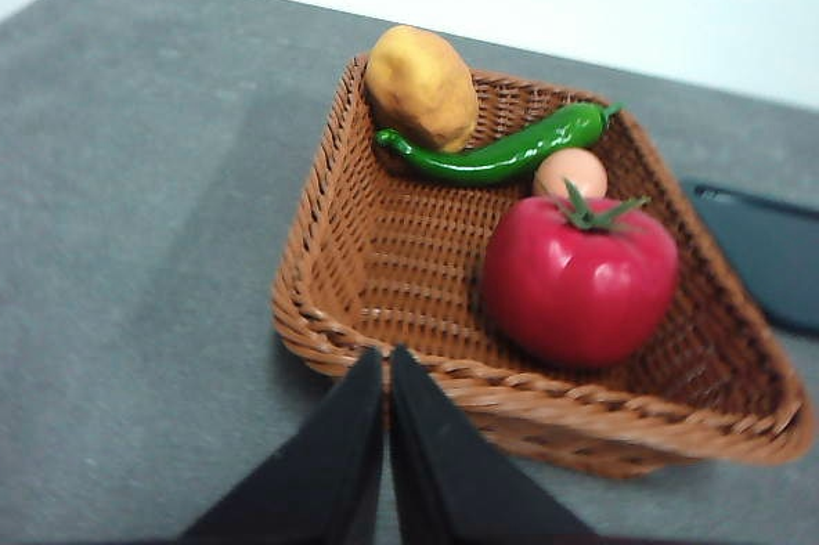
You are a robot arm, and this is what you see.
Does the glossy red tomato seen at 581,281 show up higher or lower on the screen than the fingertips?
higher
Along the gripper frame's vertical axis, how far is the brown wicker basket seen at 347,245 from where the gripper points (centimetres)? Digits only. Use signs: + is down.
4.7
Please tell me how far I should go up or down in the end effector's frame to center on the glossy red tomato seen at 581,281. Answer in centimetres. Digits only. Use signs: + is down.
4.2
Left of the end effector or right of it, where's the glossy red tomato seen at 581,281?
right
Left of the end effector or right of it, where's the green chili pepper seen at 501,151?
right
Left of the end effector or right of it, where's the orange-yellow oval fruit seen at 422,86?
right
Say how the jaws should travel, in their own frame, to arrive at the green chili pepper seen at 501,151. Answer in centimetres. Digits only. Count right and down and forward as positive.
7.2, 3.2, 28.3
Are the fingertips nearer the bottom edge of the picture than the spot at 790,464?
no
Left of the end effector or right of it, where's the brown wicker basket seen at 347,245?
left
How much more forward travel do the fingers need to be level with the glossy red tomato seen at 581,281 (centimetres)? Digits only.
11.9
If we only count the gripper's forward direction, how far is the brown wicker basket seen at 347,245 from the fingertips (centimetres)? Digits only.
16.7
